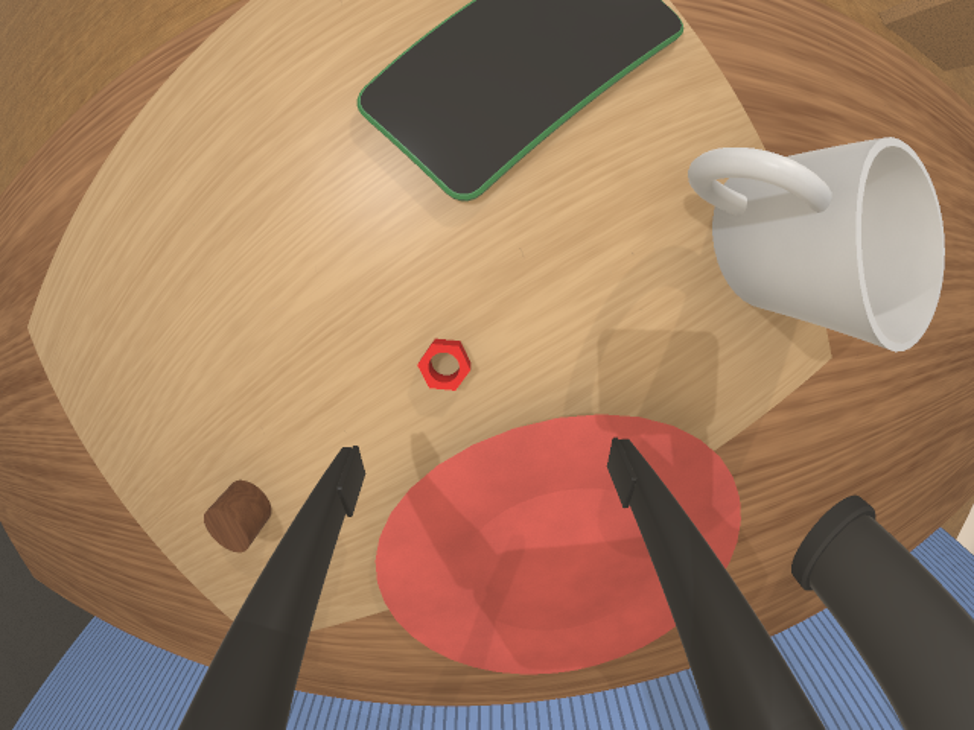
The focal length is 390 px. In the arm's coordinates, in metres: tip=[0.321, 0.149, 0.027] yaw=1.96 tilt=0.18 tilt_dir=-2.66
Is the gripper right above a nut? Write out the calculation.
Nut: at (439, 377)
Where the gripper would land: (485, 404)
Offset right in the image ~ -0.020 m
Offset up in the image ~ 0.015 m
Image right, in the arm's axes = (cos(yaw), sin(yaw)) = (cos(1.96), sin(1.96)) = (-0.379, 0.925)
Image up, in the arm's axes = (-sin(yaw), cos(yaw)) = (-0.925, -0.379)
Move = offset right * image right + offset up * image up = -0.020 * (-0.379, 0.925) + 0.015 * (-0.925, -0.379) = (-0.006, -0.024) m
Goal = tip + move = (0.321, 0.149) + (-0.006, -0.024) = (0.315, 0.125) m
Length of the move = sqrt((-0.006)**2 + (-0.024)**2) = 0.025 m
Lined up (within 0.02 m)? 0.025 >= 0.02, so no
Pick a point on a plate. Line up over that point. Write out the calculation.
Plate: at (545, 545)
Where the gripper would land: (485, 404)
Offset right in the image ~ 0.030 m
Offset up in the image ~ -0.084 m
Image right, in the arm's axes = (cos(yaw), sin(yaw)) = (cos(1.96), sin(1.96)) = (-0.379, 0.925)
Image up, in the arm's axes = (-sin(yaw), cos(yaw)) = (-0.925, -0.379)
Move = offset right * image right + offset up * image up = 0.030 * (-0.379, 0.925) + (-0.084) * (-0.925, -0.379) = (0.066, 0.060) m
Goal = tip + move = (0.321, 0.149) + (0.066, 0.060) = (0.387, 0.209) m
Length of the move = sqrt(0.066**2 + 0.060**2) = 0.089 m
Already lined up (within 0.02 m)? 0.089 >= 0.02, so no
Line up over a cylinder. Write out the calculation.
Cylinder: at (238, 516)
Where the gripper would land: (485, 404)
Offset right in the image ~ -0.131 m
Offset up in the image ~ -0.053 m
Image right, in the arm's axes = (cos(yaw), sin(yaw)) = (cos(1.96), sin(1.96)) = (-0.379, 0.925)
Image up, in the arm's axes = (-sin(yaw), cos(yaw)) = (-0.925, -0.379)
Move = offset right * image right + offset up * image up = -0.131 * (-0.379, 0.925) + (-0.053) * (-0.925, -0.379) = (0.099, -0.101) m
Goal = tip + move = (0.321, 0.149) + (0.099, -0.101) = (0.420, 0.048) m
Length of the move = sqrt(0.099**2 + (-0.101)**2) = 0.141 m
Already lined up (within 0.02 m)? 0.141 >= 0.02, so no
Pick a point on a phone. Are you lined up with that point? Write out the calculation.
Phone: at (507, 81)
Where the gripper would land: (485, 404)
Offset right in the image ~ 0.012 m
Offset up in the image ~ 0.140 m
Image right, in the arm's axes = (cos(yaw), sin(yaw)) = (cos(1.96), sin(1.96)) = (-0.379, 0.925)
Image up, in the arm's axes = (-sin(yaw), cos(yaw)) = (-0.925, -0.379)
Move = offset right * image right + offset up * image up = 0.012 * (-0.379, 0.925) + 0.140 * (-0.925, -0.379) = (-0.134, -0.042) m
Goal = tip + move = (0.321, 0.149) + (-0.134, -0.042) = (0.187, 0.107) m
Length of the move = sqrt((-0.134)**2 + (-0.042)**2) = 0.140 m
Lined up (within 0.02 m)? 0.140 >= 0.02, so no
